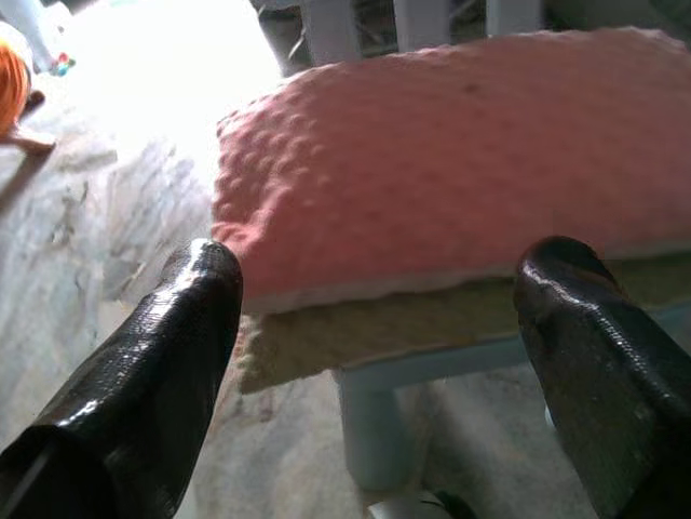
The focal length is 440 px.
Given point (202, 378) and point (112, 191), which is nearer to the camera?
point (202, 378)

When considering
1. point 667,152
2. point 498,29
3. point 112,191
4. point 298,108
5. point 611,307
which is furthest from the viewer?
point 112,191

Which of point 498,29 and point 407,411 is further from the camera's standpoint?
point 407,411

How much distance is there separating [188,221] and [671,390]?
1.006 m

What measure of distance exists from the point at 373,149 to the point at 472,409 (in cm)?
45.2

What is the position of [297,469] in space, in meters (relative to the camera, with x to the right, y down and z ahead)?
(-0.073, 0.294, 0.604)

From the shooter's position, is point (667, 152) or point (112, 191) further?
point (112, 191)

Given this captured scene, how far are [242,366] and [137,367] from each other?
0.283m

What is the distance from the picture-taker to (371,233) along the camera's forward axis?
0.280 meters

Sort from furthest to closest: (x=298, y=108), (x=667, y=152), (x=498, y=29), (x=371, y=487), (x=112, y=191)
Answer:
1. (x=112, y=191)
2. (x=371, y=487)
3. (x=498, y=29)
4. (x=298, y=108)
5. (x=667, y=152)

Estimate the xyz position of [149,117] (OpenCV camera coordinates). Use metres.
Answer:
(-0.608, -0.423, 1.324)

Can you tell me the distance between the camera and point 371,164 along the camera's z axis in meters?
0.294

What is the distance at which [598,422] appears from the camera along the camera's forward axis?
0.226 ft

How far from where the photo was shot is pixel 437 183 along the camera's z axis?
0.929 ft

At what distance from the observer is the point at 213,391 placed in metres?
0.084

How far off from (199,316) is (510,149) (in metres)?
0.260

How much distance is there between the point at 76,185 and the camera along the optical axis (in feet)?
3.762

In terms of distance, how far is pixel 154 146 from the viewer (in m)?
1.205

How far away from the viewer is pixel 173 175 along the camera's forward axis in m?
1.100

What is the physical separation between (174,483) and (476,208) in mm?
243

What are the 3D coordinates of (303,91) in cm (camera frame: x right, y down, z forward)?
(-3.7, -13.3, 35.3)

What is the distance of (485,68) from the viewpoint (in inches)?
13.17

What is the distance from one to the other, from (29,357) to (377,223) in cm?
83.9
